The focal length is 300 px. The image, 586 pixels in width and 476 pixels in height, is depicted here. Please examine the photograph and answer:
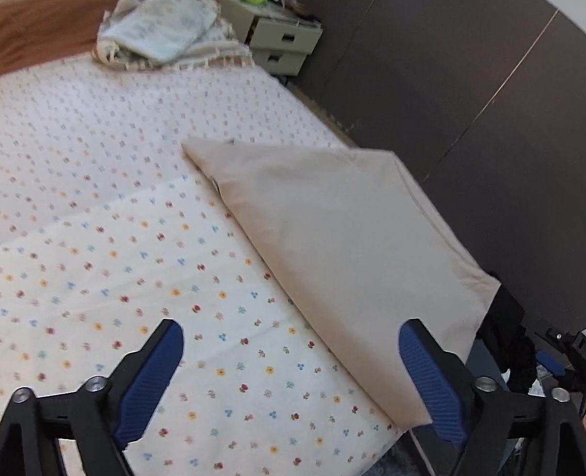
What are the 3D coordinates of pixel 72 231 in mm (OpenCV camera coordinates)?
(-228, -7, 246)

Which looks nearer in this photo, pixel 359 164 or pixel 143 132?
pixel 143 132

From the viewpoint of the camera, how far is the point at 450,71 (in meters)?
0.963

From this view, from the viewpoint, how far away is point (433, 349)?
8.5cm

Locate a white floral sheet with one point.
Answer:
(118,290)

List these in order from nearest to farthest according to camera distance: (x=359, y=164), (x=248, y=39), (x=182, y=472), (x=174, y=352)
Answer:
1. (x=174, y=352)
2. (x=182, y=472)
3. (x=359, y=164)
4. (x=248, y=39)

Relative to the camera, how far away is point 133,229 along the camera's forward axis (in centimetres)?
27.9

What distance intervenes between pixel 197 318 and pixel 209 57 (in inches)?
21.12

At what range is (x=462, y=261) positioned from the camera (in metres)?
0.437

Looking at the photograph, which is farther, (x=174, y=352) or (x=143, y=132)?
(x=143, y=132)

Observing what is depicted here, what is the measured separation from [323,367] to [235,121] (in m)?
0.381

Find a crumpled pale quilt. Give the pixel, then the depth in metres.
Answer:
[161, 29], 0.486 metres

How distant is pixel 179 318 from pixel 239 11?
4.607 ft

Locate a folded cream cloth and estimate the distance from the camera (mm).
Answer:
[335, 252], 335 mm

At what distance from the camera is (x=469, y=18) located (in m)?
0.791

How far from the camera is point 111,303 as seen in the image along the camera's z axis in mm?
225

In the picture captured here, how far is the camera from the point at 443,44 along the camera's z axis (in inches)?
36.66

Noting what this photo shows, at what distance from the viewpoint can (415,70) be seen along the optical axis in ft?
3.529

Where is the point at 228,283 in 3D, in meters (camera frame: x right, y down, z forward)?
(-0.063, 0.045, 0.287)

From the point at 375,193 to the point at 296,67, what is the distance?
134.8cm
